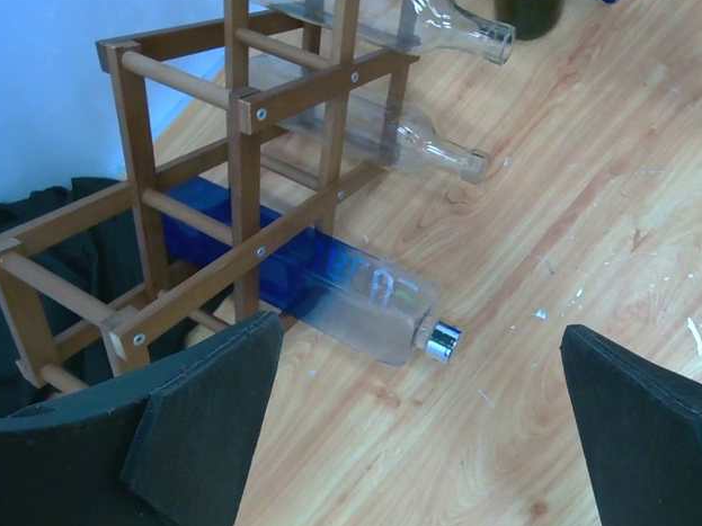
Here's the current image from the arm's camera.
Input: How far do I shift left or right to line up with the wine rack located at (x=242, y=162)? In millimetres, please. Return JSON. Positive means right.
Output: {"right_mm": -117}
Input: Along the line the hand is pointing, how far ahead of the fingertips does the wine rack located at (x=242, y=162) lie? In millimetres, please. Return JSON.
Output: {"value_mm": 165}
